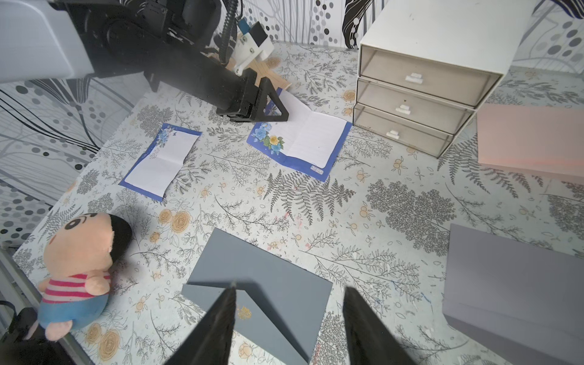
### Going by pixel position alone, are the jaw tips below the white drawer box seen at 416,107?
yes

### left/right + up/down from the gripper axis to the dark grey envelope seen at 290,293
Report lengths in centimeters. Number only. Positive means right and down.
0.1, 18.2

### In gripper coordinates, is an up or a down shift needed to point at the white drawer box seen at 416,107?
up

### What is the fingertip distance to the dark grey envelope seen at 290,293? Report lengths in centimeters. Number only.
22.9

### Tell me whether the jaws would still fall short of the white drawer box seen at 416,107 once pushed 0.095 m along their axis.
yes

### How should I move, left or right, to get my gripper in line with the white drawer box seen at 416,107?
right

